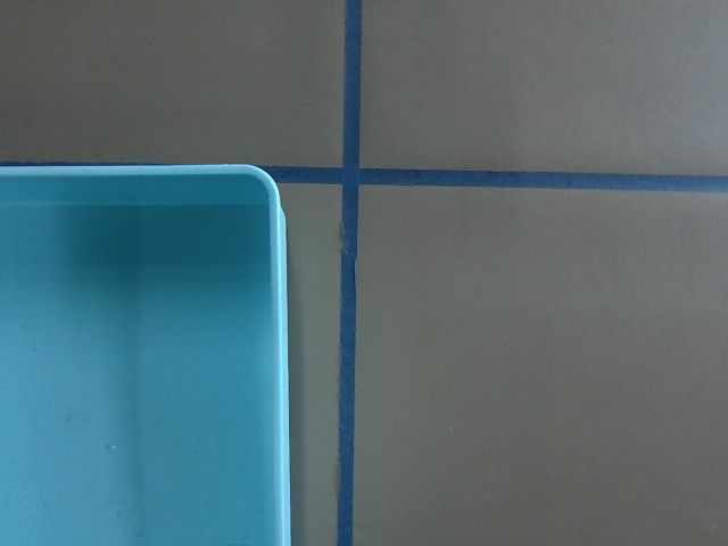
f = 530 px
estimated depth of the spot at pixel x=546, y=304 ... 34 cm.
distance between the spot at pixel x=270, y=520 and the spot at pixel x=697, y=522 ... 28 cm.
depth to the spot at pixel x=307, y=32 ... 32 cm.
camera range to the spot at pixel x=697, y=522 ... 35 cm.
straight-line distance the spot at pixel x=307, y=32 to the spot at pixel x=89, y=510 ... 33 cm.
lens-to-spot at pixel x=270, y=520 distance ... 34 cm.
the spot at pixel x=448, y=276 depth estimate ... 34 cm.
